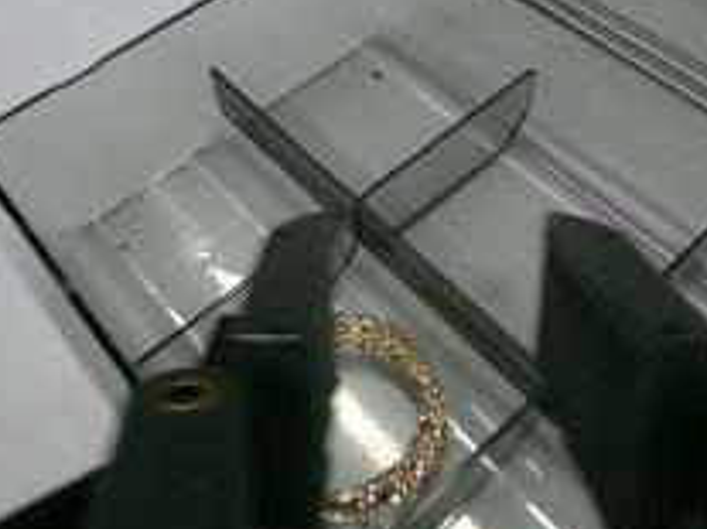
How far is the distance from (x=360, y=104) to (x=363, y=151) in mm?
18

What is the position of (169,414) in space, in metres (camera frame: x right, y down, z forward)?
(-0.016, 0.013, 0.065)

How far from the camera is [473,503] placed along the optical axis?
0.154 metres

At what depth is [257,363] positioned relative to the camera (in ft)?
0.238

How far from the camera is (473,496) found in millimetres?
155

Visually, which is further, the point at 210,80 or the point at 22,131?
the point at 210,80

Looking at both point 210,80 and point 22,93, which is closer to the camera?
point 210,80

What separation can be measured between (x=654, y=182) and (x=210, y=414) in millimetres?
143

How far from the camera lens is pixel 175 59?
182 mm

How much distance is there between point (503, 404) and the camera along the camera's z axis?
0.529ft

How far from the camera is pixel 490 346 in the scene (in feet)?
0.511

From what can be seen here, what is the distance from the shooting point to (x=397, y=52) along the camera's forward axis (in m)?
0.221

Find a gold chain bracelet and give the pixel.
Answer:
(394,407)

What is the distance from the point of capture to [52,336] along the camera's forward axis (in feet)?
0.610

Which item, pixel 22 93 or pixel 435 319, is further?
pixel 22 93

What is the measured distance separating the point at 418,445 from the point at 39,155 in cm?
10.9

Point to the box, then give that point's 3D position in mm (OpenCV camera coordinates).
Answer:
(165, 138), at (-50, -34, 198)

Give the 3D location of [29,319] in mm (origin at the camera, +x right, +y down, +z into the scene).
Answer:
(-81, 14, 189)

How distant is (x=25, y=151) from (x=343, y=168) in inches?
3.11
